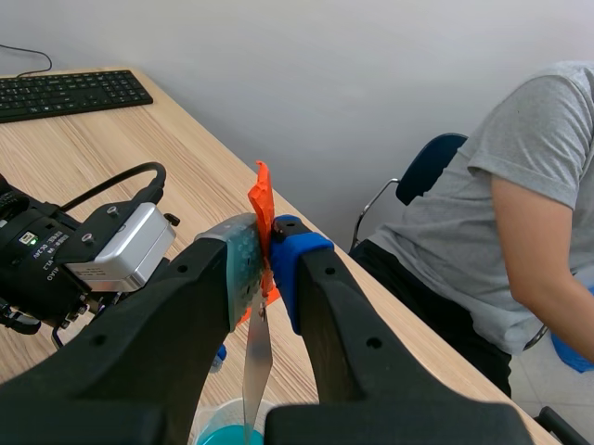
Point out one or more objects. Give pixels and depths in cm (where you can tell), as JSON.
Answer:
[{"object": "beaker", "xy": [225, 428]}, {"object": "plate", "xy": [255, 357]}, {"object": "orange tag", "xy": [261, 209], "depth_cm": 11.6}]

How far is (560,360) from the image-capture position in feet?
5.076

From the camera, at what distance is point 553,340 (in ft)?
5.222

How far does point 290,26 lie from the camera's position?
769 millimetres

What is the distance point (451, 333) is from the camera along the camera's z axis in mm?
741

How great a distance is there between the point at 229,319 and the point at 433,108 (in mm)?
925

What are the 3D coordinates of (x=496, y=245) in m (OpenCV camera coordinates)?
(0.366, 0.047, 0.683)

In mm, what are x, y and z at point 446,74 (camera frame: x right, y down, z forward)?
(338, -342, 847)

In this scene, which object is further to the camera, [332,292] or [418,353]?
[418,353]

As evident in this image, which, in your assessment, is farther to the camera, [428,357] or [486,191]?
[486,191]

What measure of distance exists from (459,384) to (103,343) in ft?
1.722

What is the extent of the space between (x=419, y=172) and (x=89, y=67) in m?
0.816

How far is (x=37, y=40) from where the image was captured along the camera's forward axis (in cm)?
77.2

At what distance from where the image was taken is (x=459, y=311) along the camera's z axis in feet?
2.392

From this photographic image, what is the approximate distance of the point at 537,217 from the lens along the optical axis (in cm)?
57.8

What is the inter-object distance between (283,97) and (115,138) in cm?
40.4

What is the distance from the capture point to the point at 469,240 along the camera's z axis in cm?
70.6

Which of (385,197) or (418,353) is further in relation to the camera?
(385,197)
